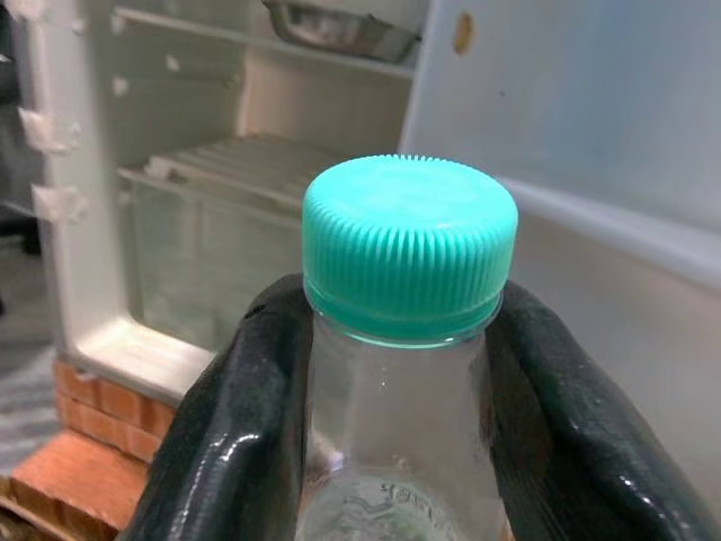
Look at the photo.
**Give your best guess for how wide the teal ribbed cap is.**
3.2 centimeters

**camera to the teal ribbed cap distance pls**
6.0 centimeters

